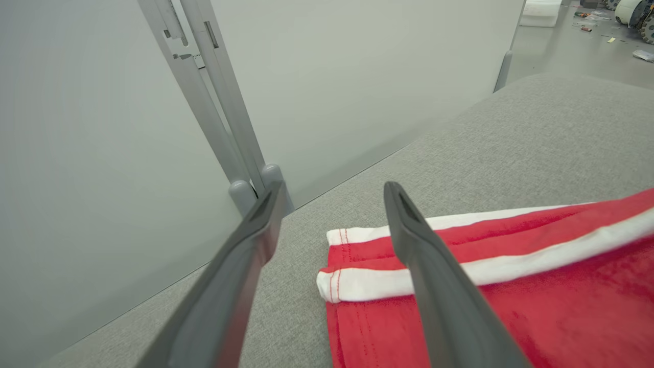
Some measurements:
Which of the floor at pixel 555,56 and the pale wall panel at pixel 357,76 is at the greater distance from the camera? floor
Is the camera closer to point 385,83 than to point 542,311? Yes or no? no
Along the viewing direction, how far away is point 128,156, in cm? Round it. 35
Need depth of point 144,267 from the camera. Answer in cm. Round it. 44
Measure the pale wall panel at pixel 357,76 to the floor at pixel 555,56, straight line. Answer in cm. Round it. 193
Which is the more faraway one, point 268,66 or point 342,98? point 342,98
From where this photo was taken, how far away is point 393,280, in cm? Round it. 16
